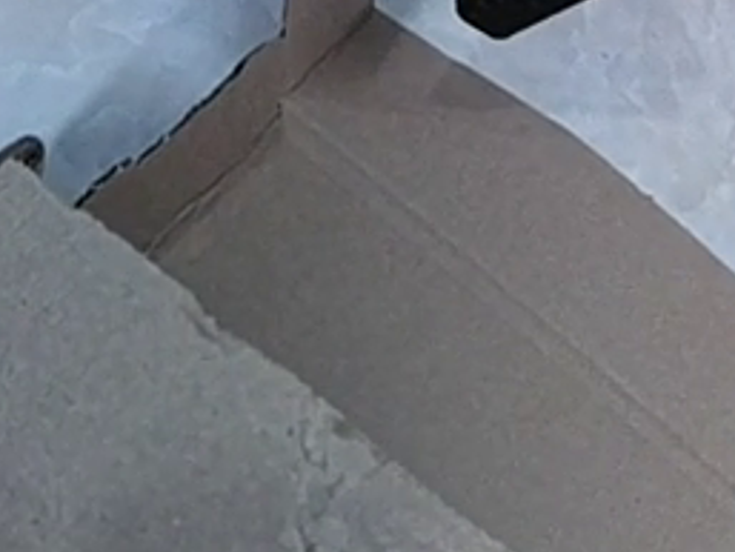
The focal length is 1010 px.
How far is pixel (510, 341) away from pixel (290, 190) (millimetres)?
roughly 62 mm
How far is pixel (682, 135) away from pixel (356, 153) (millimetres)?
roughly 108 mm
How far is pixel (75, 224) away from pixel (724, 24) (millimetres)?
roughly 279 mm
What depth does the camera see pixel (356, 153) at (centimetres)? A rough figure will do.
roughly 24 cm
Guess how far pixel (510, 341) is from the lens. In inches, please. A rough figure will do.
roughly 9 in
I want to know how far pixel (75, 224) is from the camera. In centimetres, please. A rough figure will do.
roughly 10 cm
